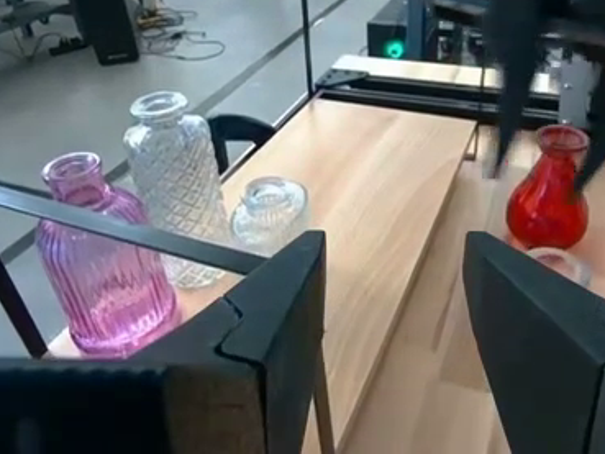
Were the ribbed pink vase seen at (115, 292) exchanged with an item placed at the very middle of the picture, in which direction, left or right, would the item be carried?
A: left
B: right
A

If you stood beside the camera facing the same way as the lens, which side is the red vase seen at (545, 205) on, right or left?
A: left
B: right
B

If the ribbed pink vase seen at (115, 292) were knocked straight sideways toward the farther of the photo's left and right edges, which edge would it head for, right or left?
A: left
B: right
B

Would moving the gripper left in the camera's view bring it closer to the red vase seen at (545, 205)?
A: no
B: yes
A

